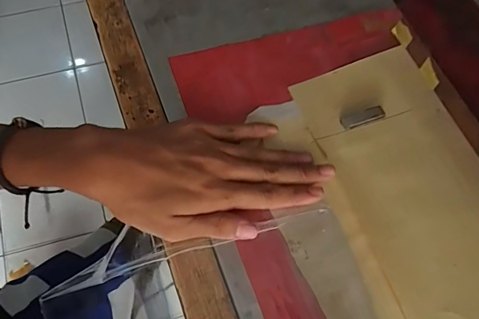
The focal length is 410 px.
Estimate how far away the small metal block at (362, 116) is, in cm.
34.0
